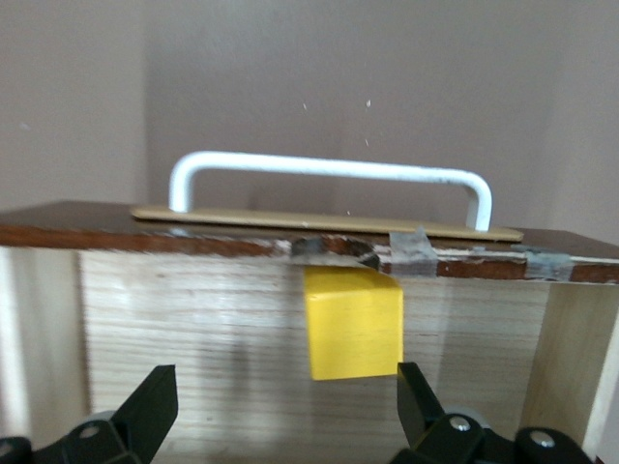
[request] I need to know which of the spot at x=493, y=80 and the yellow block seen at x=355, y=322 is farther from the camera. Reply in plain English.
[reply] Farther: the spot at x=493, y=80
[request] Quick one: depth of the spot at x=498, y=271? Reply in plain English.
[reply] Roughly 16.6cm.
[request] What's the camera depth reading for the spot at x=163, y=239? Reply in plain English.
[reply] It's roughly 15.6cm from the lens.
